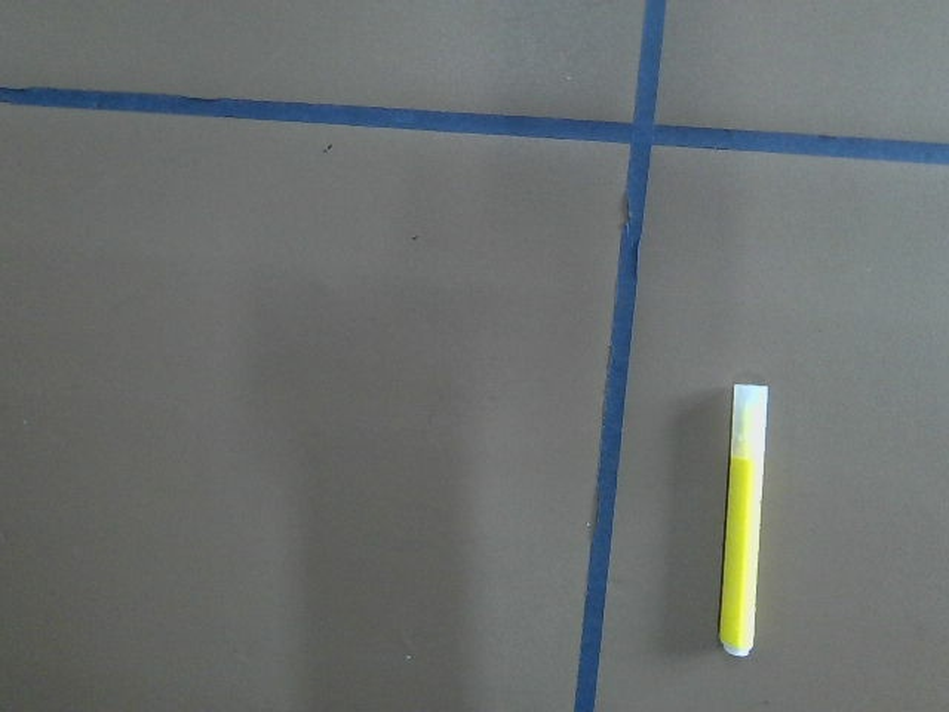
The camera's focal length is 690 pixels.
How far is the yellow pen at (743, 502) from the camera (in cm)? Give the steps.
Actual span: about 13.2 cm
Opposite edges: (735, 654), (750, 385)
Apparent span = sqrt((750 - 735)^2 + (654 - 385)^2) = 269 px
Depth = focal length * actual span / apparent span = 690 * 13.2 / 269 = 33.9 cm
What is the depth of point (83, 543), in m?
0.370
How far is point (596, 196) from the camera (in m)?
0.345
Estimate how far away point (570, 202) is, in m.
0.346
